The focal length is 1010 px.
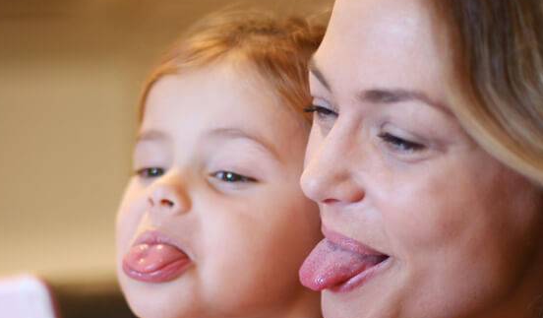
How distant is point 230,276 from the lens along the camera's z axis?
811 millimetres

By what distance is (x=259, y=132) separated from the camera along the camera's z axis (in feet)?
2.80

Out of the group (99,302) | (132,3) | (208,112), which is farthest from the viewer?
(132,3)

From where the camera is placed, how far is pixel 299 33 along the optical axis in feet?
3.15

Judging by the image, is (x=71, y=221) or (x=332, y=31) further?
(x=71, y=221)

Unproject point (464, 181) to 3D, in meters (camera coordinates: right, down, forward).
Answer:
(0.14, 0.02, 0.74)

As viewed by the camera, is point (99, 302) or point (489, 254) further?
point (99, 302)

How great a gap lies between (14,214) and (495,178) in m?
2.52

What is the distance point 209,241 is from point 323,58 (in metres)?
0.17

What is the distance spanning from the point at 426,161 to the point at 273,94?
0.18m

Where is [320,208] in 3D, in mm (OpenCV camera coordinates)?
(39, 39, 805)

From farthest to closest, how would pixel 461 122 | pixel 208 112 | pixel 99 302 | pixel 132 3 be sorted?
pixel 132 3 > pixel 99 302 > pixel 208 112 > pixel 461 122

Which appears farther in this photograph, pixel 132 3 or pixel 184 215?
pixel 132 3

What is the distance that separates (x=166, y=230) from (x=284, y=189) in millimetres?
106

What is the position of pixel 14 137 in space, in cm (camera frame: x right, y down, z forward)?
(-79, -7, 309)

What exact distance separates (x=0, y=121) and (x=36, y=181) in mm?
214

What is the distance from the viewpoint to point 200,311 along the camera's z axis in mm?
812

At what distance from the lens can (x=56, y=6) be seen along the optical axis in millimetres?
3107

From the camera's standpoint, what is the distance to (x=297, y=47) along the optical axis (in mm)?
929

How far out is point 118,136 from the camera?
10.4 feet

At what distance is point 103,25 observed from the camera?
3.20 m

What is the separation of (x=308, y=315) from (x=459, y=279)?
0.18 metres

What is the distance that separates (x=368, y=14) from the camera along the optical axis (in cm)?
77
